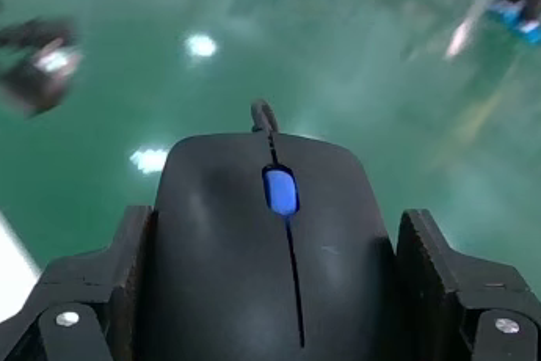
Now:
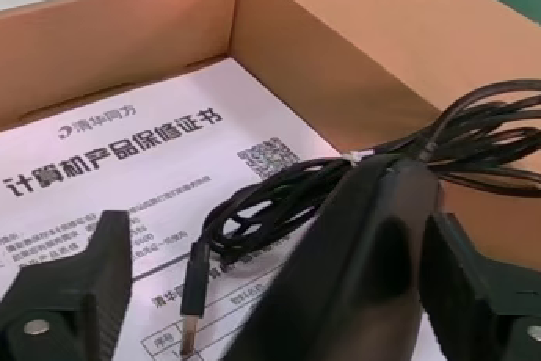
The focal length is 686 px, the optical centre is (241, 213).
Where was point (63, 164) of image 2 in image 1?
out of view
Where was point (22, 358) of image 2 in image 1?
on the gripper
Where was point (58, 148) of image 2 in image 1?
out of view
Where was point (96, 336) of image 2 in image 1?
on the gripper
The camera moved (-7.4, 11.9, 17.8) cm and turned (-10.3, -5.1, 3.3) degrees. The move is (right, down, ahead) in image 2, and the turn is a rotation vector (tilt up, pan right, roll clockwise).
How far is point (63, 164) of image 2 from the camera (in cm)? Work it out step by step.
Match in image 1: out of view, so can't triangulate
Depth ~ 26.5 cm
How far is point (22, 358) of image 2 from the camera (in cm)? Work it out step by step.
Match in image 1: it moves with the camera, so can't triangulate
Depth ~ 10.2 cm
